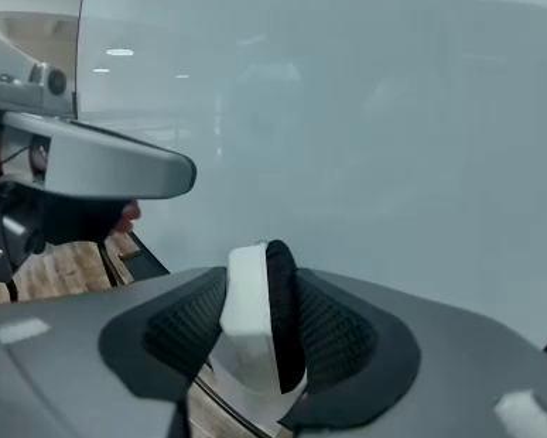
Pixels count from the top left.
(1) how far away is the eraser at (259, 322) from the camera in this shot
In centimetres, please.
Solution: 10.6
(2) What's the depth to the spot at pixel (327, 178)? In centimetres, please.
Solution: 12.1
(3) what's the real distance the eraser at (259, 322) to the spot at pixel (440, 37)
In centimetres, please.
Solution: 15.8
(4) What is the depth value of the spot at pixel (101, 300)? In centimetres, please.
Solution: 6.8
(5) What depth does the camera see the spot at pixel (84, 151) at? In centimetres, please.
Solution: 7.0
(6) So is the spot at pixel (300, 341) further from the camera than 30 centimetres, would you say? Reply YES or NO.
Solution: NO
